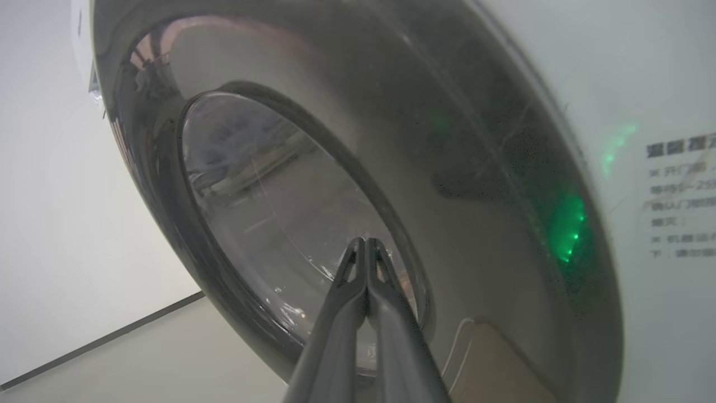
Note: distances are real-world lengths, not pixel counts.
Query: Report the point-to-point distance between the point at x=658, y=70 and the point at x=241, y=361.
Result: 104.1 cm
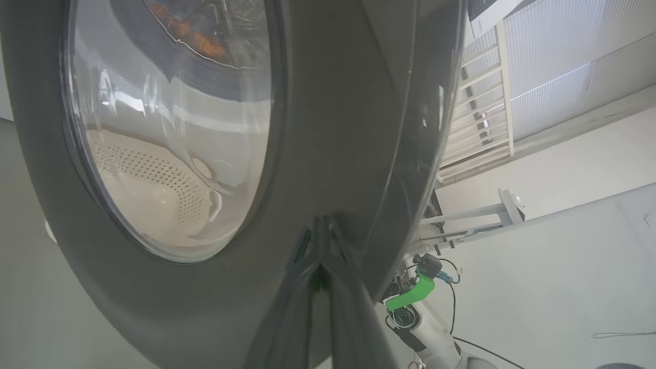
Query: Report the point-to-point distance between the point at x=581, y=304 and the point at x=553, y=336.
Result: 18.4 cm
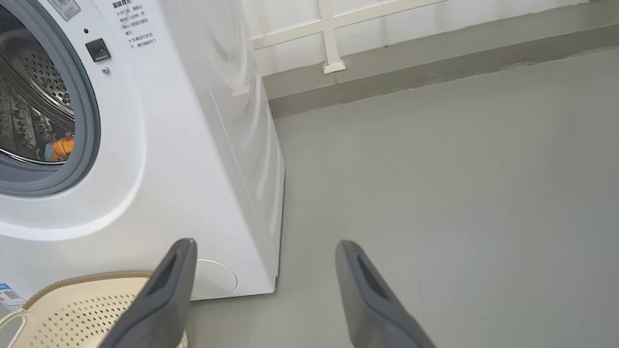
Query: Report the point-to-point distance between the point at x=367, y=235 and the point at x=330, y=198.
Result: 13.6 cm
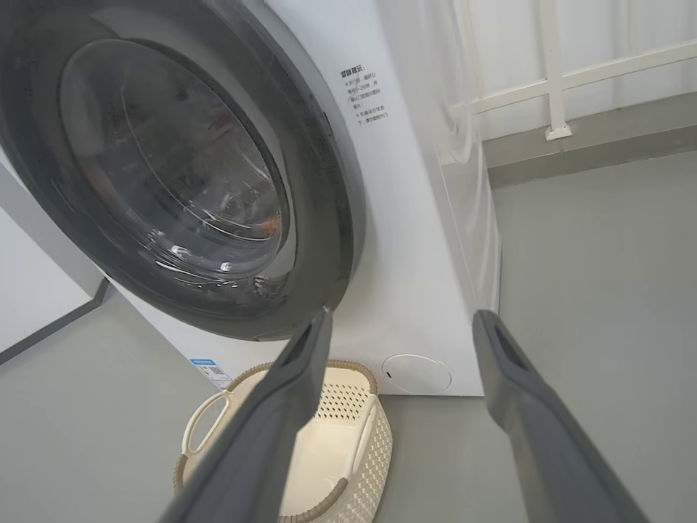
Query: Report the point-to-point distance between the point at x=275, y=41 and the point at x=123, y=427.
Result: 90.1 cm
